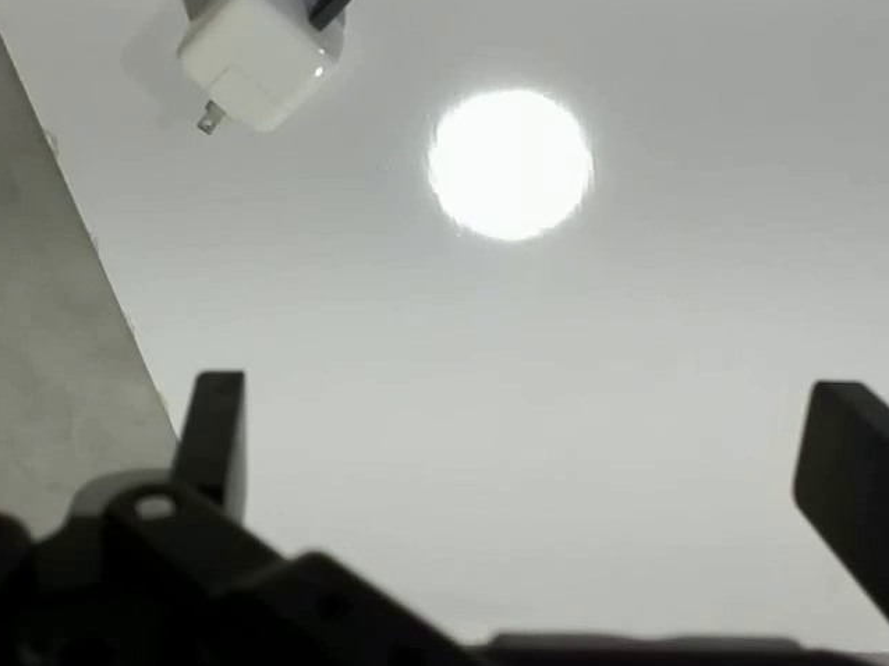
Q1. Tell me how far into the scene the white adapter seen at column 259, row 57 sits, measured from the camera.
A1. 358 millimetres

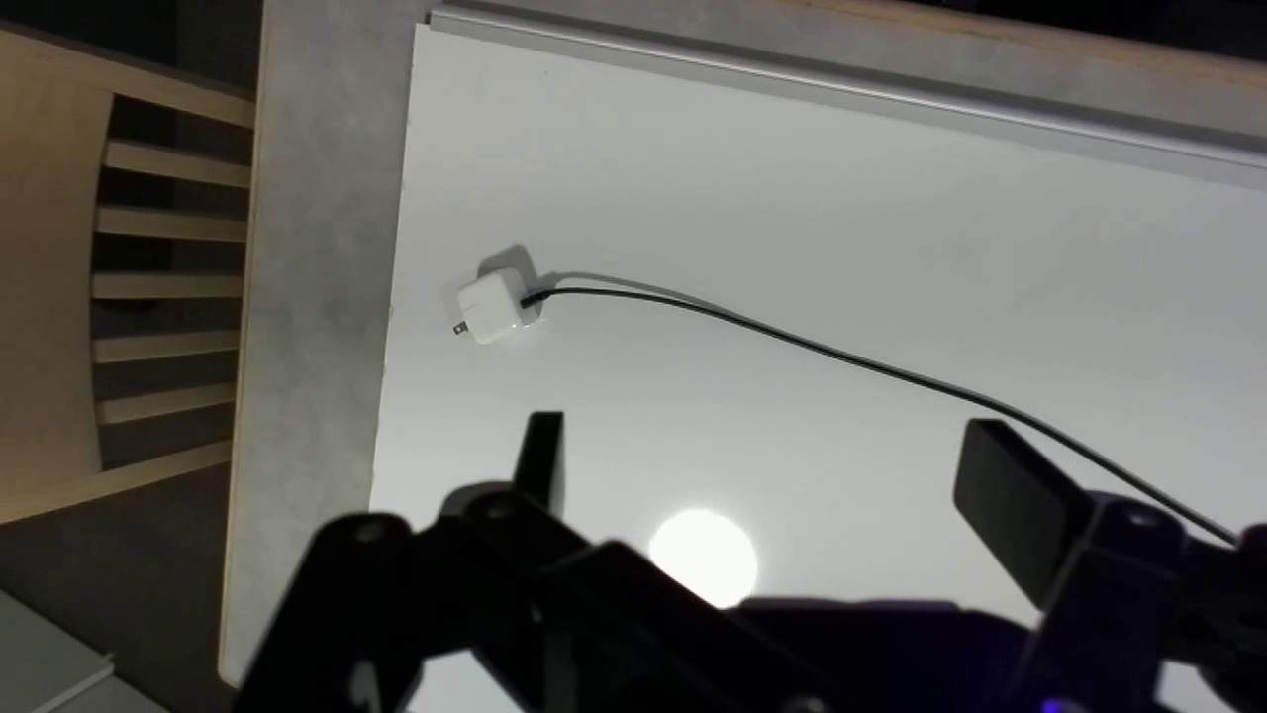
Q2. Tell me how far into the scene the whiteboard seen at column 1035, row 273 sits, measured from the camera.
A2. 418 millimetres

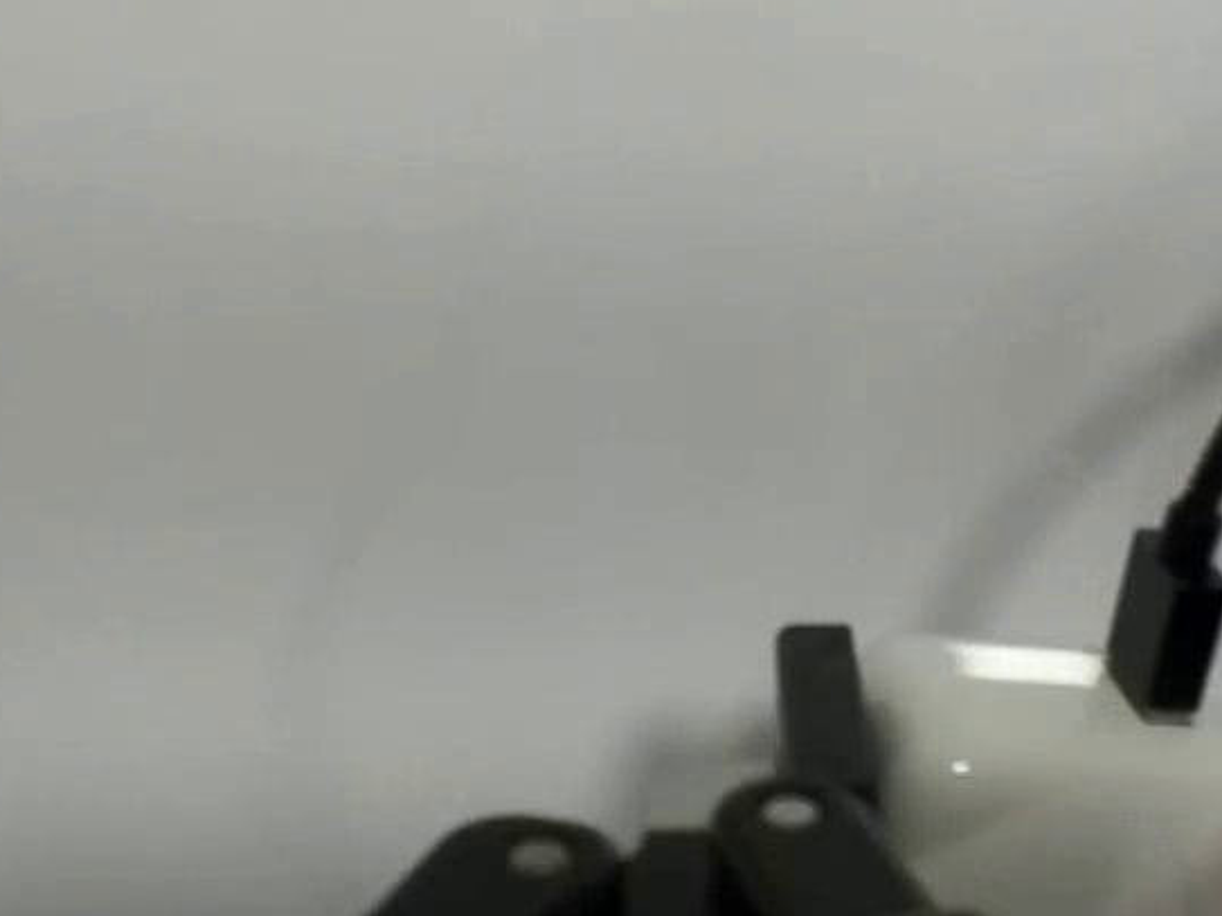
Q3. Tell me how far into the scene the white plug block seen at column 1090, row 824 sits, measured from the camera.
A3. 160 millimetres

